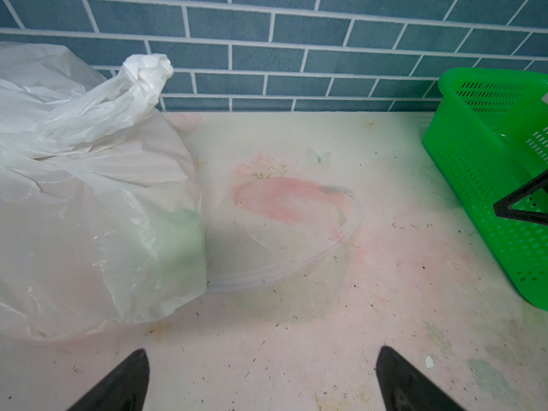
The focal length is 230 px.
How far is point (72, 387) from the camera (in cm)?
20.9
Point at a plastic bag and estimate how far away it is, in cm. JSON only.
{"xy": [72, 221], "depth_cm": 18.1}
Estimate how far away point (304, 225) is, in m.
0.315
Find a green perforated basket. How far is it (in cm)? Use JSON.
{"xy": [478, 124], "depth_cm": 30.9}
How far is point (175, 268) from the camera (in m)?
0.213
